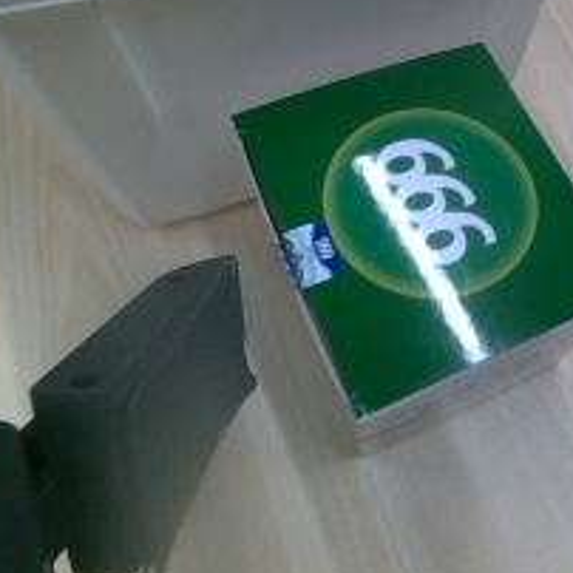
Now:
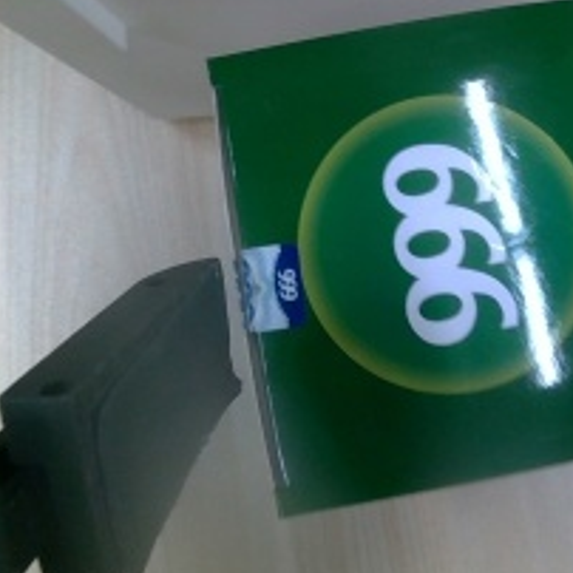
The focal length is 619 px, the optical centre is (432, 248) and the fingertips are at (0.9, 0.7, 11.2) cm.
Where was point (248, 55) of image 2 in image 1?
[263, 107]
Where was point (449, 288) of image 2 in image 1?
[442, 226]
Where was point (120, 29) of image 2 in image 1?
[157, 113]
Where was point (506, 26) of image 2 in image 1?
[437, 64]
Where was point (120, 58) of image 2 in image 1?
[148, 144]
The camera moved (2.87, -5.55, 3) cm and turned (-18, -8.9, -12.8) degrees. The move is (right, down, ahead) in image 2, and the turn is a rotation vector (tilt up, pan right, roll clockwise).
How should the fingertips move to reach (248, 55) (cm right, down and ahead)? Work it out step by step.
Match in image 1: (263, 107)
Lens distortion: small
With the camera's turn undone = (263, 107) rotated by (18, 8.9, 12.8) degrees = (409, -142)
Shift in y = -142 - 55 = -197 px
Pixels from centre = -142 - 248 = -390 px
Depth = (focal length × move down - pixels from centre × move ahead) / shift = (619 × (-5.55) - (-390) × 3) / (-197) = (-3435.45 - (-1170)) / (-197) = -2265.45 / (-197) = 11.5 cm
Right of the camera = (x - centre x) × depth / focal length = (248 - 432) × 11.5 / 619 = -3.4 cm
Down from the camera = (y - centre y) × depth / focal length = (55 - 248) × 11.5 / 619 = -3.6 cm
Offset = (right, down, depth) - fingertips = (-3.4, -3.6, 11.5) - (0.9, 0.7, 11.2) = (-4.3, -4.3, 0.3) cm
Between the fingers? no
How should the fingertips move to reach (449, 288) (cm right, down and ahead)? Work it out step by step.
Match in image 1: (442, 226)
Lens distortion: small
With the camera's turn undone = (442, 226) rotated by (18, 8.9, 12.8) degrees = (571, 36)
Shift in y = 36 - 288 = -252 px
Pixels from centre = 36 - 248 = -212 px
Depth = (focal length × move down - pixels from centre × move ahead) / shift = (619 × (-5.55) - (-212) × 3) / (-252) = (-3435.45 - (-636)) / (-252) = -2799.45 / (-252) = 11.1 cm
Right of the camera = (x - centre x) × depth / focal length = (449 - 432) × 11.1 / 619 = 0.3 cm
Down from the camera = (y - centre y) × depth / focal length = (288 - 248) × 11.1 / 619 = 0.7 cm
Offset = (right, down, depth) - fingertips = (0.3, 0.7, 11.1) - (0.9, 0.7, 11.2) = (-0.6, 0.0, -0.1) cm
Between the fingers? yes
